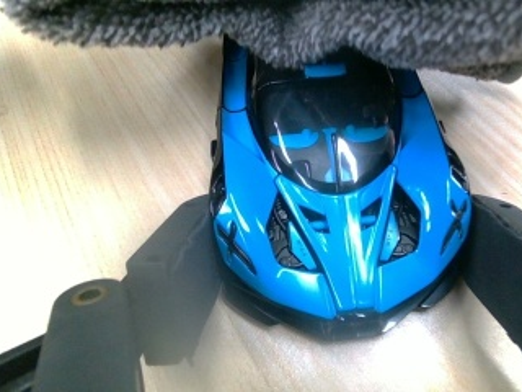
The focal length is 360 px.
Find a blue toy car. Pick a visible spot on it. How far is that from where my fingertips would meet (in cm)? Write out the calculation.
Where the fingertips would meet: at (339, 216), depth ≈ 11.2 cm
Blue toy car: at (338, 193), depth ≈ 9.0 cm
Ahead = object depth - fingertip depth = 9.0 - 11.2 = -2.2 cm
Right of the fingertips ≈ -0.2 cm
Down from the fingertips ≈ -0.7 cm
Straight-line distance = √(ahead² + right² + down²) = √((-2.2)² + (-0.2)² + (-0.7)²) = 2.3 cm
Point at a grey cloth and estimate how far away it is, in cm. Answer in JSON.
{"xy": [478, 38], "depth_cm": 6.1}
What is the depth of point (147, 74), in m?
0.147
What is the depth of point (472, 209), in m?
0.082
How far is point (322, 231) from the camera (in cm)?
8.6
